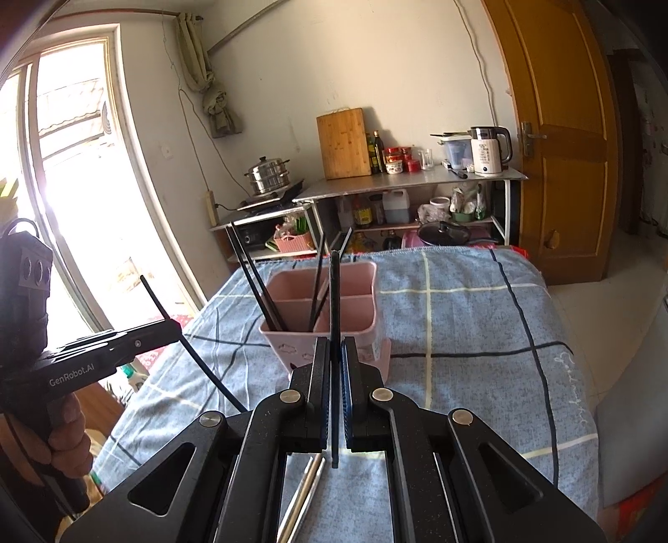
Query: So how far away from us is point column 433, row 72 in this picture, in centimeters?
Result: approximately 105.6 cm
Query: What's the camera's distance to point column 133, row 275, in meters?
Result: approximately 3.240 m
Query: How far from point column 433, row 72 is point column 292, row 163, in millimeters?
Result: approximately 1135 mm
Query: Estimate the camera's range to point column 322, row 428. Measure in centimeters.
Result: approximately 6.9 cm
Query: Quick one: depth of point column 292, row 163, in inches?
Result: approximately 65.0 in
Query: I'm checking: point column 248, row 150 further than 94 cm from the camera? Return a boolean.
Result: true
